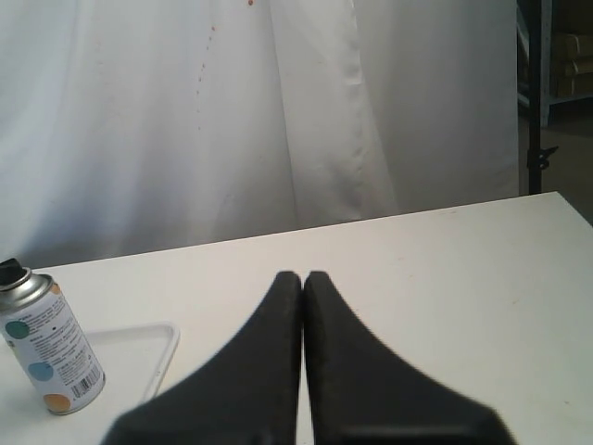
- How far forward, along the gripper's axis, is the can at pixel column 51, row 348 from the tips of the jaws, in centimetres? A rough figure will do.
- 25 centimetres
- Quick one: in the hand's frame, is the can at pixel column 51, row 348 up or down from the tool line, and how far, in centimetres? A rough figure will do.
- down: 19 centimetres
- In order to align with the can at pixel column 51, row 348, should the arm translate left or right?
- left
